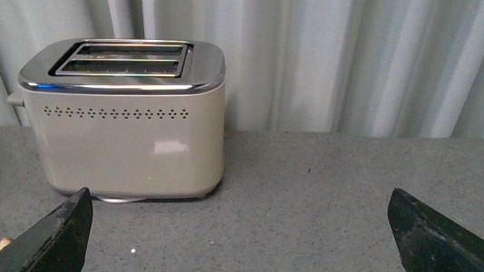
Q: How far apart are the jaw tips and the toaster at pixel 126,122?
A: 33.7 cm
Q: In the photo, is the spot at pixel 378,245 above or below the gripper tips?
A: below
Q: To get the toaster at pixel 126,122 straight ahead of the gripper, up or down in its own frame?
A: down
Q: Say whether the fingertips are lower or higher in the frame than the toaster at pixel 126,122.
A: lower
